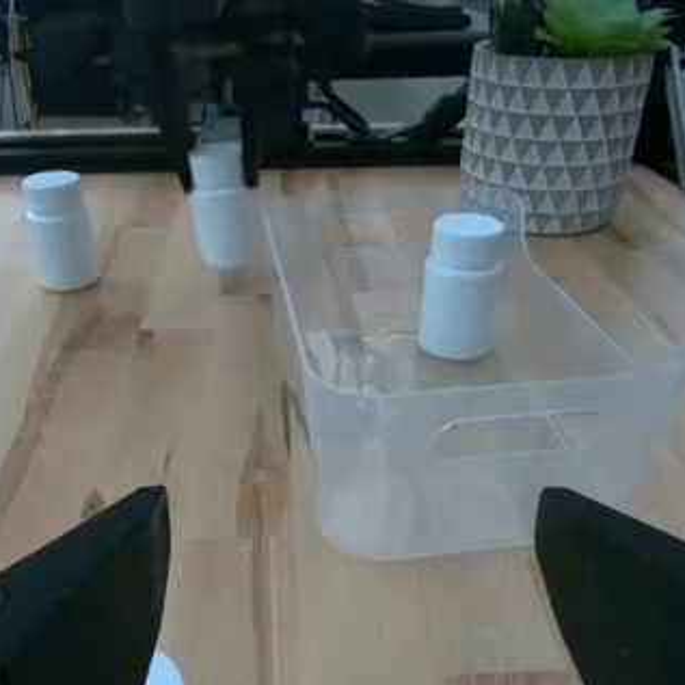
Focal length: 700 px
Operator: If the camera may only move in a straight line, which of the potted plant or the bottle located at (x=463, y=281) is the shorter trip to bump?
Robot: The bottle.
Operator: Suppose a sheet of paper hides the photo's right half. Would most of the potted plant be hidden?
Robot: Yes.
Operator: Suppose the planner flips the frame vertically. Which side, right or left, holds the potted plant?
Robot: Right.
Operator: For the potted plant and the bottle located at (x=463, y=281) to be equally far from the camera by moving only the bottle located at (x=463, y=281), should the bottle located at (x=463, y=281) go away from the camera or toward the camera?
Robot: Away from the camera.
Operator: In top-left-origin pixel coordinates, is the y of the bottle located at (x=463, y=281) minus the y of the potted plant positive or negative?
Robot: Positive.
